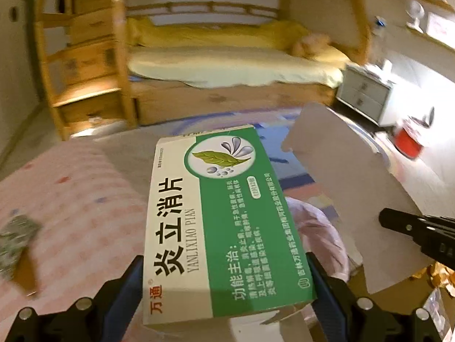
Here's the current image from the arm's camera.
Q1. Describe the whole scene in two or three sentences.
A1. A gripper holds up a carton with Chinese writing and a leaf picture in a bedroom. Behind it is a wooden bed with yellow bedding and drawers built into steps at one side. A pink cloth surface lies on the left, and a small cabinet stands near the bed on the right.

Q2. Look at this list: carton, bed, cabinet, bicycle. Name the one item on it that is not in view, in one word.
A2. Bicycle

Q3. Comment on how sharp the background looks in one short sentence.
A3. The background looks soft and somewhat blurry.

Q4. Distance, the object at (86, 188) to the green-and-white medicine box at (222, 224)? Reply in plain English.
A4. From the object at (86, 188) to the green-and-white medicine box at (222, 224) it is 23.9 centimeters.

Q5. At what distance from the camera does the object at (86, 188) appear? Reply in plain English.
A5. Looking through the camera, the object at (86, 188) is about 25.9 centimeters away.

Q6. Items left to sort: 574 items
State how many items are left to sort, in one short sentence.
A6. There are 574 items left to sort.

